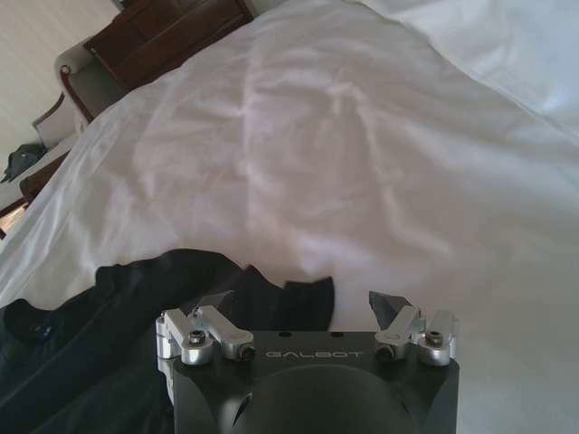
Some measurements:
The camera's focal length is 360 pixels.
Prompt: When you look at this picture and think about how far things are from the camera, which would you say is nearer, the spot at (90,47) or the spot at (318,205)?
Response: the spot at (318,205)

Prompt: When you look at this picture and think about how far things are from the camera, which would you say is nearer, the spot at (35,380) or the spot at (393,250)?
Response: the spot at (393,250)

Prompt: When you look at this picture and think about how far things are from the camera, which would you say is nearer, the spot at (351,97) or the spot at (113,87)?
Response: the spot at (351,97)

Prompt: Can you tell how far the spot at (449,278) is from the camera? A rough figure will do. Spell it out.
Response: twenty-two centimetres

